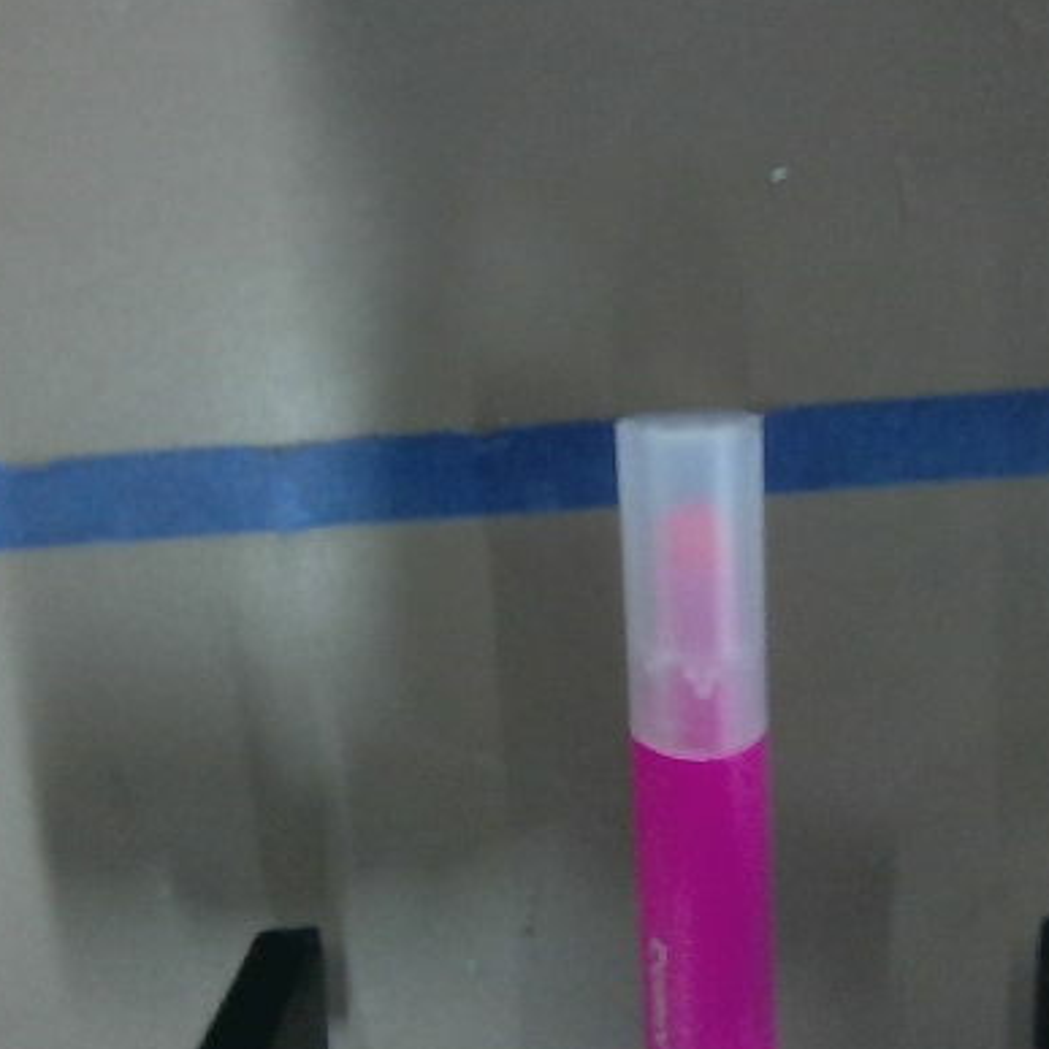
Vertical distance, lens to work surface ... 14 cm.
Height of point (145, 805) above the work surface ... 0 cm.
